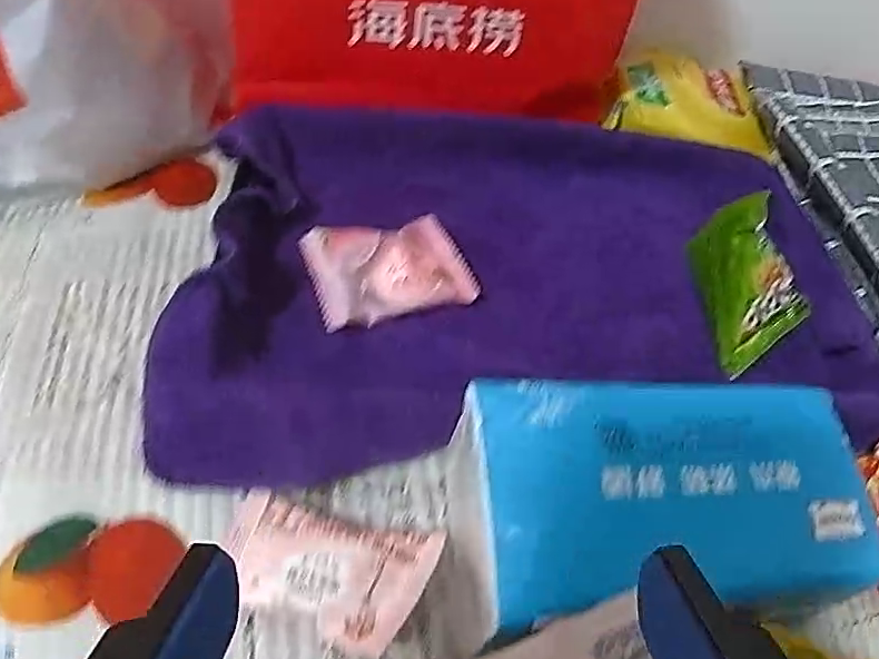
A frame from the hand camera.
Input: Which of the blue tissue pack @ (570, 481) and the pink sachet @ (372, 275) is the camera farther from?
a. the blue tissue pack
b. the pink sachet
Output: b
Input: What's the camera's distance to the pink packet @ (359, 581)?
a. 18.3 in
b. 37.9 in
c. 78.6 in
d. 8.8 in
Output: d
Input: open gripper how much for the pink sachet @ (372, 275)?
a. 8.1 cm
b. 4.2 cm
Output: b
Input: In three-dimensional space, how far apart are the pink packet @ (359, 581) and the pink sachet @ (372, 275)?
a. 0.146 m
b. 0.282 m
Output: a
